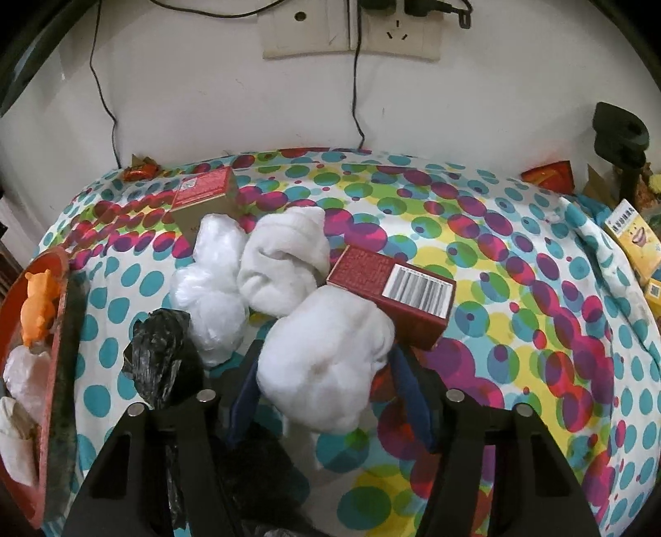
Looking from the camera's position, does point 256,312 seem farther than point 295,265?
Yes

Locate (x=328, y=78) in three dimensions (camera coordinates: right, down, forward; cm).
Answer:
(-0.2, -19.9, 19.3)

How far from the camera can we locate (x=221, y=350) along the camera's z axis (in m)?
0.113

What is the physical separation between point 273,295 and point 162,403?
0.073m

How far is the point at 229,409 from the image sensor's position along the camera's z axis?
0.223 feet

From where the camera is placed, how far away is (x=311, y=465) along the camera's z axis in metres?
0.096

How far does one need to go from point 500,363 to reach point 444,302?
0.058 metres

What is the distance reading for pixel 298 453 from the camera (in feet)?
0.328

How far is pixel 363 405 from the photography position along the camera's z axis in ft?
0.273

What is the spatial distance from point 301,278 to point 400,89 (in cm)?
21.6

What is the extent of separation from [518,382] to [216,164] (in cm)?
35.3

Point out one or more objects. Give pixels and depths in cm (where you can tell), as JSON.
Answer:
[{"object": "wall socket", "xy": [351, 29]}, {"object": "white plastic bag", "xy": [210, 289], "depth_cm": 11.4}, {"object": "red barcode box", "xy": [396, 289], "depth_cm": 11.7}, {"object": "black plastic bag", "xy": [161, 355], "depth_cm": 8.4}]

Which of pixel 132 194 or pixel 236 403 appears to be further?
pixel 132 194

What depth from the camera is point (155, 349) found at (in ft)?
0.279

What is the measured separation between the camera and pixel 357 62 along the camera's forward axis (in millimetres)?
175

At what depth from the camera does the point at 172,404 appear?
0.259 feet

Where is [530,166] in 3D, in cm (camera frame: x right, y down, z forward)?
(24.8, -14.1, 21.7)
